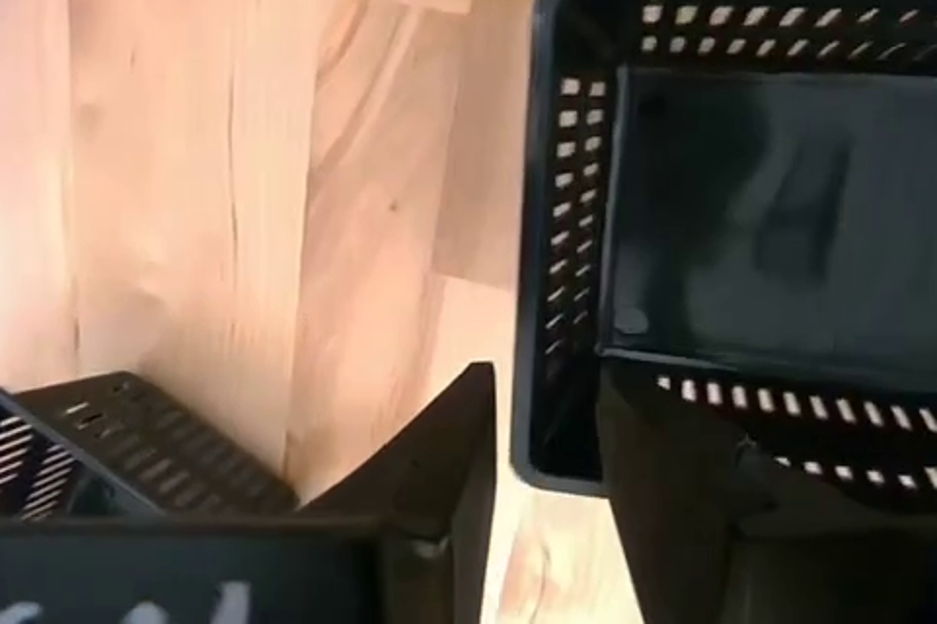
1. Is the black basket located at [84, 447] inside 200 mm of the manipulator's finger tips?
yes
